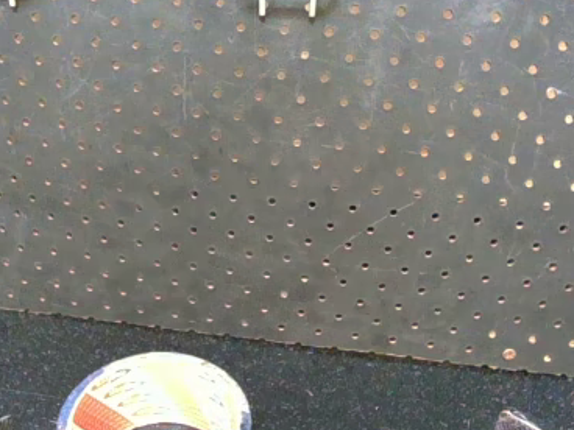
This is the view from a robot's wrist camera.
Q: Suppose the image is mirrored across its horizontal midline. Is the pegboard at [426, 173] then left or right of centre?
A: Right.
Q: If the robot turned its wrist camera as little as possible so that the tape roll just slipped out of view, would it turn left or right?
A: Right.
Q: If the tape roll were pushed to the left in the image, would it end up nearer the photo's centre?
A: No.
